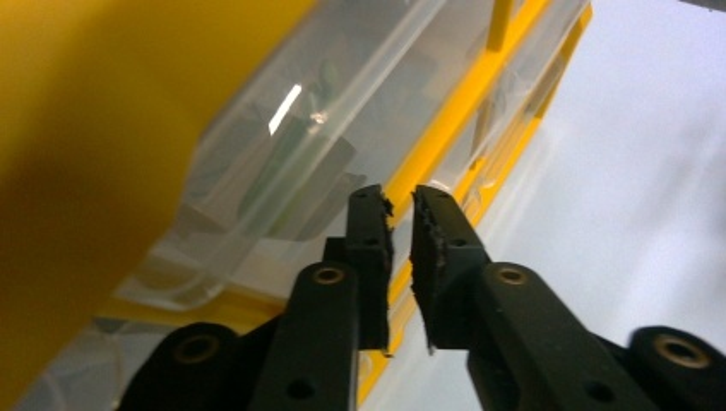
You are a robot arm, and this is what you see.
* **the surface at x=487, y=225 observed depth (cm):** 33.1
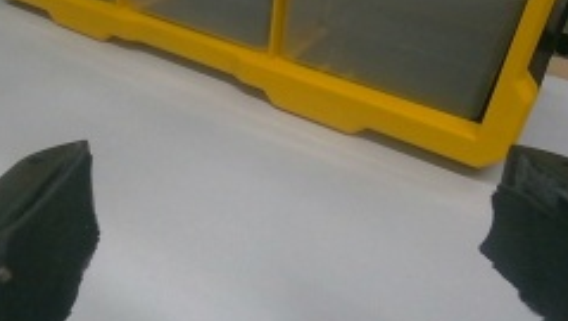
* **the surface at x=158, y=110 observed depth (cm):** 29.0
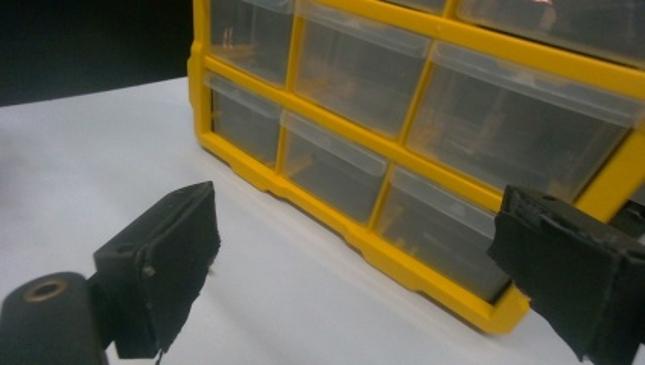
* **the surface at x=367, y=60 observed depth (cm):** 25.6
